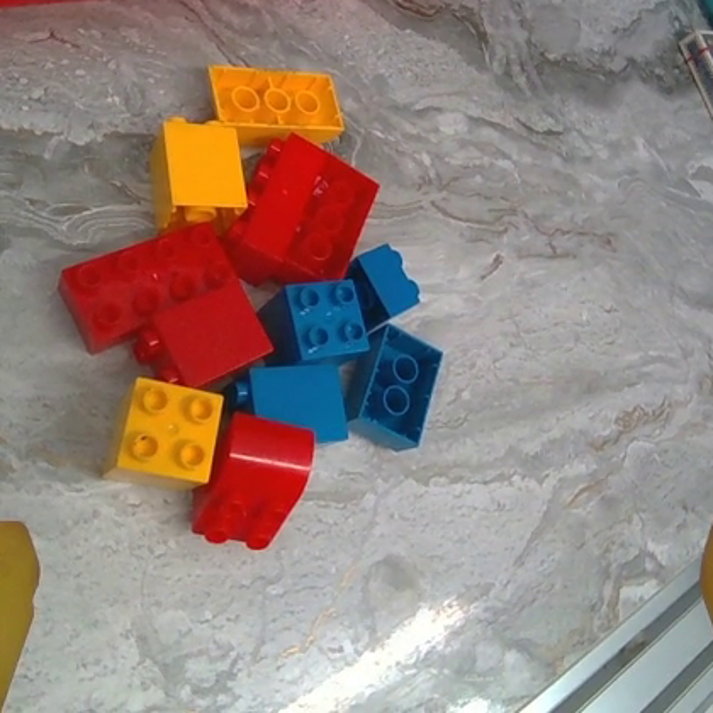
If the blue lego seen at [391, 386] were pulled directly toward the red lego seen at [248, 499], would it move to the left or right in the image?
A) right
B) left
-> B)
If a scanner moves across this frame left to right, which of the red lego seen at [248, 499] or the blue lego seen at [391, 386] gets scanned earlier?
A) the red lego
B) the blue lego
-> A)
